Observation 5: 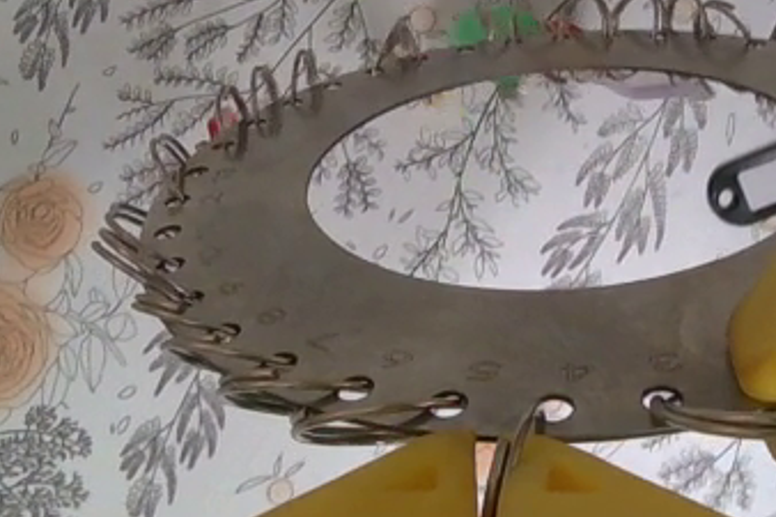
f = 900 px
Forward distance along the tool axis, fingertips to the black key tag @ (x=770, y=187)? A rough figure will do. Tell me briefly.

203 mm forward.

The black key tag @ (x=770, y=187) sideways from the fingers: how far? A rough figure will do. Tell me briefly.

Roughly 102 mm to the right.

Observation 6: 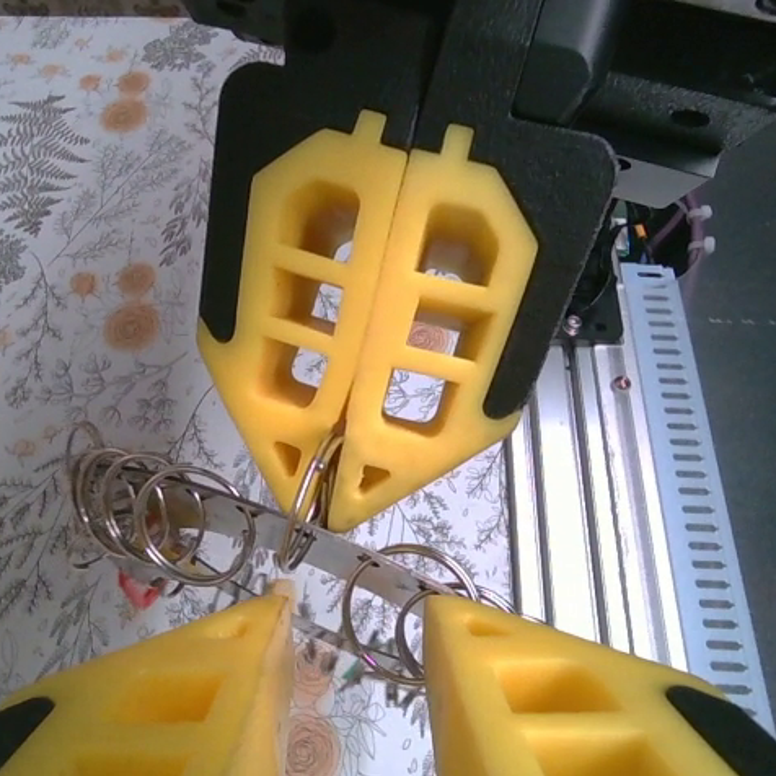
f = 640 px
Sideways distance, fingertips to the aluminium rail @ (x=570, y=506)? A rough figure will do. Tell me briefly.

Probably 133 mm to the right.

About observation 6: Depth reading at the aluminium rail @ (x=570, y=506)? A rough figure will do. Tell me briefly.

Close to 385 mm.

